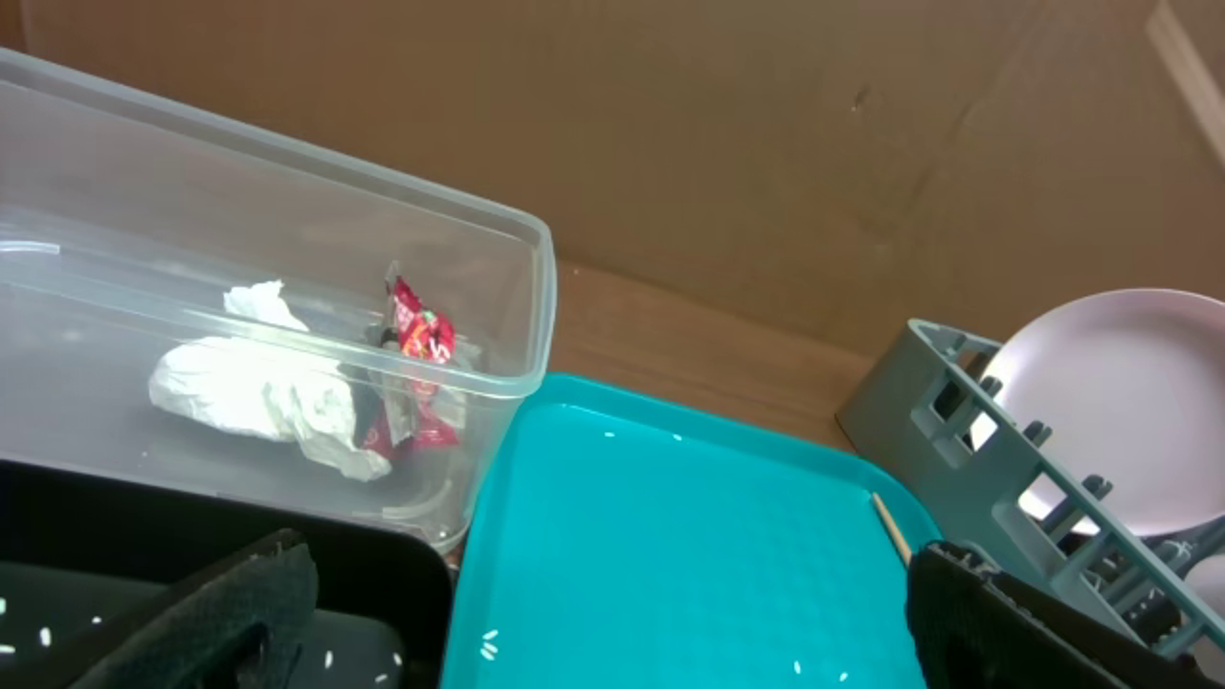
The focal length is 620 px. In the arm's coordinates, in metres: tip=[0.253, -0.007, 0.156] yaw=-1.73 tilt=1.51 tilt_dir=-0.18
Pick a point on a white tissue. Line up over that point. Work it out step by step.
White tissue: at (261, 391)
Spot straight below the gripper: below the picture
Offset right in the picture ≈ -0.120 m
Offset up in the picture ≈ 0.165 m
Picture right, in the arm's axes = (cos(yaw), sin(yaw)) = (cos(-1.73), sin(-1.73)) = (-0.159, -0.987)
Picture up, in the arm's axes = (-sin(yaw), cos(yaw)) = (0.987, -0.159)
Move = offset right × picture right + offset up × picture up = -0.120 × (-0.159, -0.987) + 0.165 × (0.987, -0.159) = (0.182, 0.092) m
Target = tip + move = (0.253, -0.007) + (0.182, 0.092) = (0.435, 0.085) m
Length of the move = √(0.182² + 0.092²) = 0.204 m
Lined up already (within 0.02 m)? 0.204 ≥ 0.02, so no
